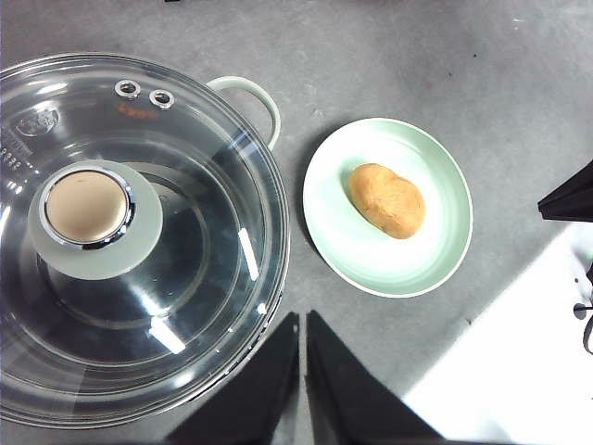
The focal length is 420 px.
### How far is the spot at 82,405 from me, looking through this camera, in centimetres? Answer in JSON.
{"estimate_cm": 25.9}

### What's nearer the camera in this picture, the spot at 6,325 or the spot at 498,427? Answer in JSON.
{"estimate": "spot at 6,325"}

### How much more distant from the viewpoint is the spot at 482,250 than the spot at 86,134, in centimetres? Answer in JSON.
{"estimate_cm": 17.4}

